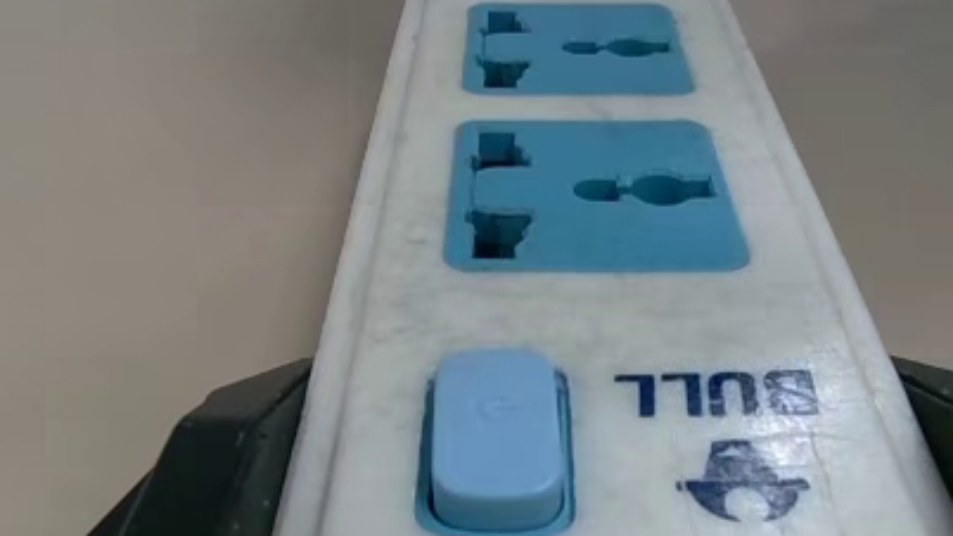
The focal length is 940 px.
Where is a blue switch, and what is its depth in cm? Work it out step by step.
Location: (496, 437)
Opposite edges: (427, 442), (567, 442)
Apparent size = 567 - 427 = 140 px
True size ~ 1.1 cm
Depth = focal length * true size / apparent size = 940 * 1.1 / 140 = 7.4 cm
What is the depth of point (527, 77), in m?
0.134
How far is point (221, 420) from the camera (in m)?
0.077
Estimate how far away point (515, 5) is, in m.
0.156
